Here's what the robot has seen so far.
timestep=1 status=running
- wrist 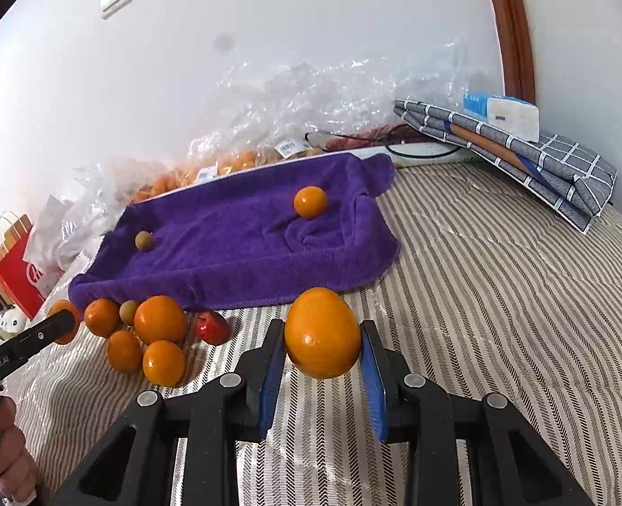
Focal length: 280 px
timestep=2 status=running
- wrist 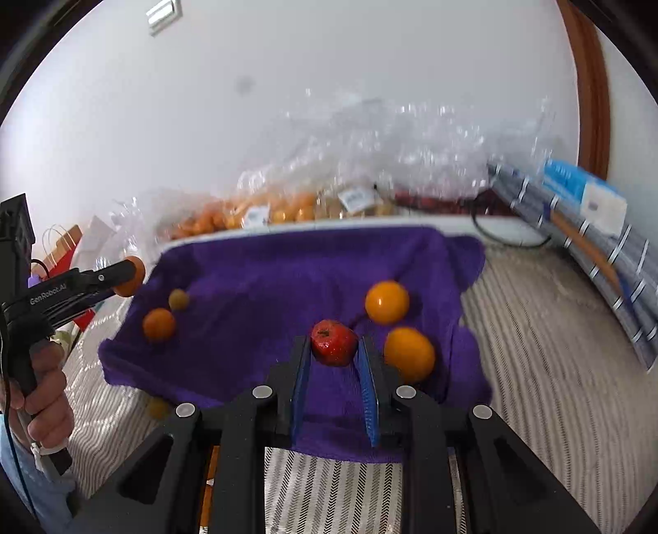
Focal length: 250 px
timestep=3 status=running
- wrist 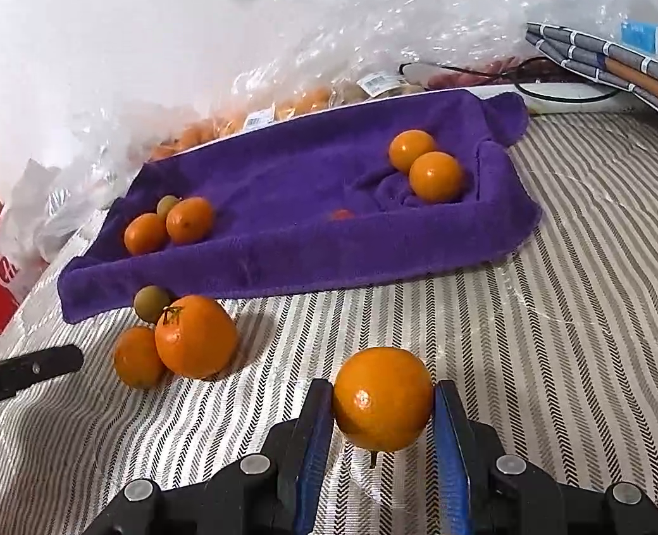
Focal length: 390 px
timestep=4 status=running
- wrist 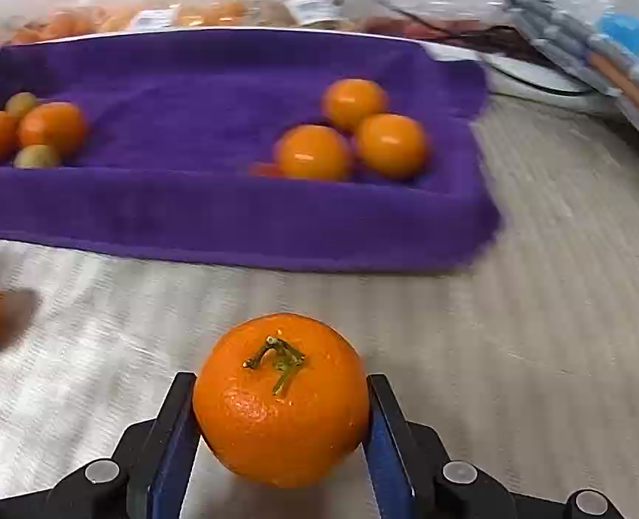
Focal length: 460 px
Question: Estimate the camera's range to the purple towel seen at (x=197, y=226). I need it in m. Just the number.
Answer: 0.176

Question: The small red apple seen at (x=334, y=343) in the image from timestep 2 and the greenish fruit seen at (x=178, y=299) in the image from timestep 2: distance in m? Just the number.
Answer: 0.225

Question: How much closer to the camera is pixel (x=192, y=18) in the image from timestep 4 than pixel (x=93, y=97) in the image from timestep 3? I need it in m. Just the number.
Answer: 0.198

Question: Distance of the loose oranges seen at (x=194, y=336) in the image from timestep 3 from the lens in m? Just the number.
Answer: 0.178

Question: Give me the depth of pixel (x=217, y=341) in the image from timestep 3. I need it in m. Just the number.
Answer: 0.183

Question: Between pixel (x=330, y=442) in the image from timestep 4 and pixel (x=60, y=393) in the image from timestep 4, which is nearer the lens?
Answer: pixel (x=330, y=442) in the image from timestep 4

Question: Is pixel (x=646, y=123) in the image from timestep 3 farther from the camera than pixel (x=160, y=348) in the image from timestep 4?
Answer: Yes

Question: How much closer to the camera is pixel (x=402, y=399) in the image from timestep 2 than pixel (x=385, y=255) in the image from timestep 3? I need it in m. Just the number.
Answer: 0.117

